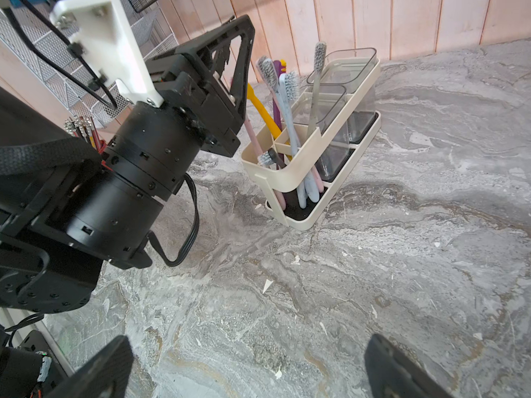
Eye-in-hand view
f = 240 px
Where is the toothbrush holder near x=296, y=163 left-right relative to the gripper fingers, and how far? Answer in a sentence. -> The sideways correction needed to align the end effector with the toothbrush holder near x=296, y=163 is 5.0 cm right.
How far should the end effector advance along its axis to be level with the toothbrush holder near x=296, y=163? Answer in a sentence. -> Only counting the approach direction, the toothbrush holder near x=296, y=163 is forward of the fingertip plane by 21.0 cm.
